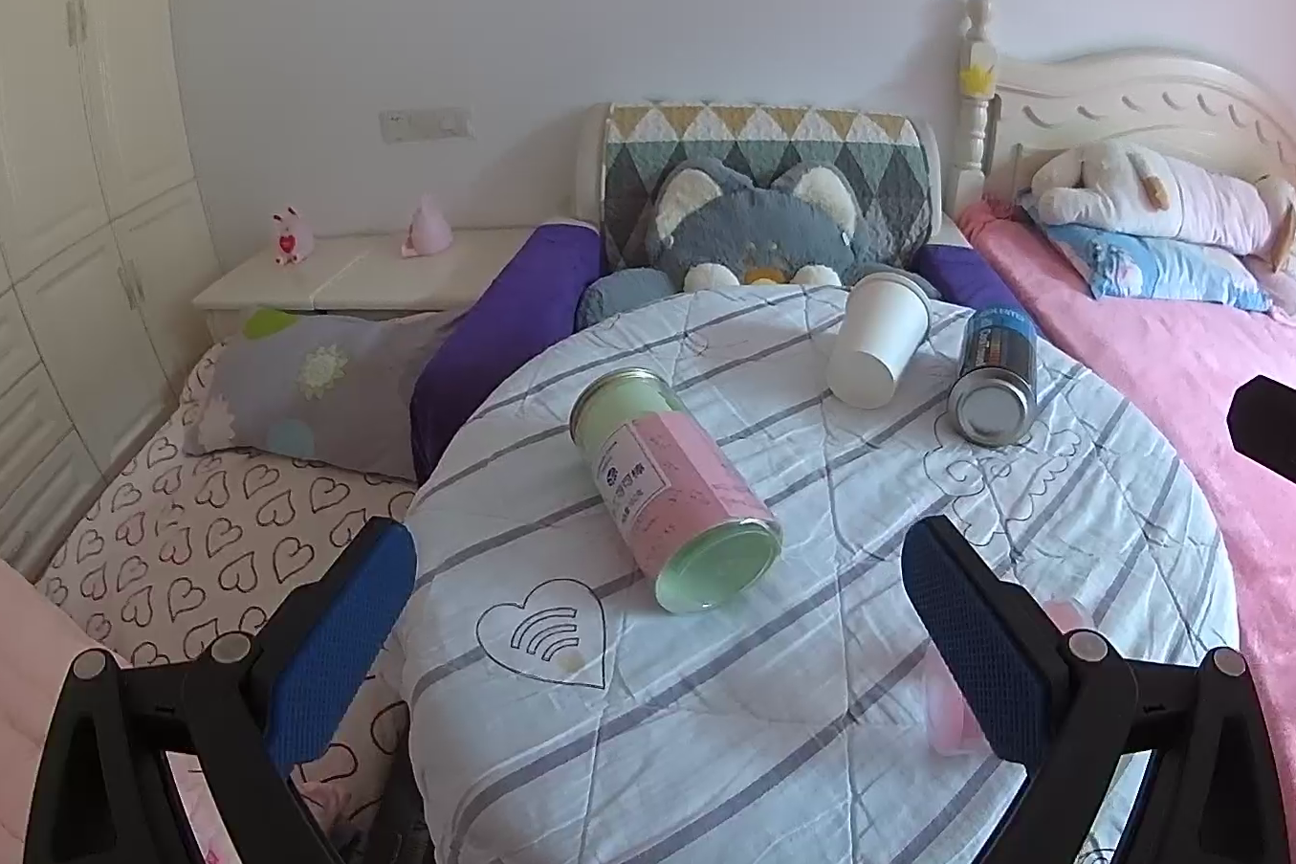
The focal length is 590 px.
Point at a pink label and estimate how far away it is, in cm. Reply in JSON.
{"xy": [665, 479], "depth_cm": 27.3}
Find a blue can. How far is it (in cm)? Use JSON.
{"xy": [994, 397], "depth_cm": 34.9}
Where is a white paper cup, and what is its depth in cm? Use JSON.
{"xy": [883, 332], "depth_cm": 40.6}
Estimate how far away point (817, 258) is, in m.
1.015
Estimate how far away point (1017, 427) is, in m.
0.347
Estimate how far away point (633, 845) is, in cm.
17.2
